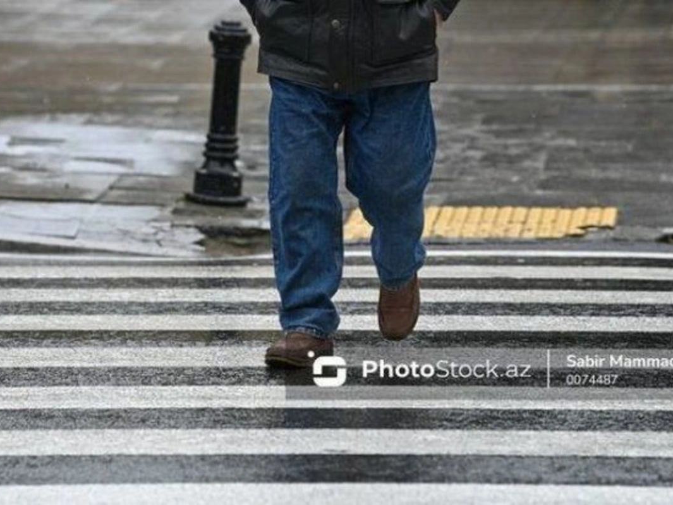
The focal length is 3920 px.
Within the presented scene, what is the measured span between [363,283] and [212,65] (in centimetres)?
1690

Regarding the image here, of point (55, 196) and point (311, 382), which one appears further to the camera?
point (55, 196)

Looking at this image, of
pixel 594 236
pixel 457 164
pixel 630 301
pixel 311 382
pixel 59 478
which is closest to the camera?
pixel 59 478

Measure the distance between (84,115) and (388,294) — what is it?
15860mm

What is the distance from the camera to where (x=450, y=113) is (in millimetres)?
30341

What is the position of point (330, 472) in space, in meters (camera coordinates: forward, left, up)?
(11.30, 0.02, -0.63)

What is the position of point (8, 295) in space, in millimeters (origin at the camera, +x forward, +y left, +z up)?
(18037, 1507, -198)

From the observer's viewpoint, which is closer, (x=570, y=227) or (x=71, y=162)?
(x=570, y=227)

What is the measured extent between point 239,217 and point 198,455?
475 inches

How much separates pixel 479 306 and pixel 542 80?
16.6m

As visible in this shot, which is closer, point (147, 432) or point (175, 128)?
point (147, 432)

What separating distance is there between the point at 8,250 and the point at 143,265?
169cm

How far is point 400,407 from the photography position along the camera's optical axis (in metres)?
12.8

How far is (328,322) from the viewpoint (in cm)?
1403

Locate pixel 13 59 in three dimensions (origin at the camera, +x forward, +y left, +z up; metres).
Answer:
(35.76, 2.94, 1.76)

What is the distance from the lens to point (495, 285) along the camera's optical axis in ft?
60.5

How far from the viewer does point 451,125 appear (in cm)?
2934

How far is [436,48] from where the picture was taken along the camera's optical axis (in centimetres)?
1403

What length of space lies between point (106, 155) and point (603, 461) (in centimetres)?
1594

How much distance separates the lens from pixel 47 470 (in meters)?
11.4

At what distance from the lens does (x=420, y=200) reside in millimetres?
14147

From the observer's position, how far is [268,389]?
44.0ft

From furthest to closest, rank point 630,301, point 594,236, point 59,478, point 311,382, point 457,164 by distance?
point 457,164 → point 594,236 → point 630,301 → point 311,382 → point 59,478
